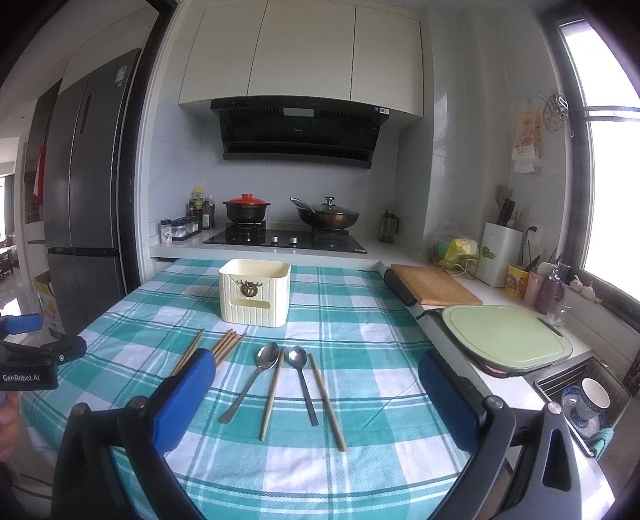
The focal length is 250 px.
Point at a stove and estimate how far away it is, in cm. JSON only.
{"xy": [236, 233], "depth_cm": 117.7}
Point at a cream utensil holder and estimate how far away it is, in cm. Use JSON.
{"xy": [254, 287], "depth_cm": 53.3}
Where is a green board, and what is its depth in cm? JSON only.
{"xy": [507, 338], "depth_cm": 42.3}
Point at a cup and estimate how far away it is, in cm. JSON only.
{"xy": [516, 277], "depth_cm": 70.5}
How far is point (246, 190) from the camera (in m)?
1.435
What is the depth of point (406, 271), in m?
0.818
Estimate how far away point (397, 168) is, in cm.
138.3
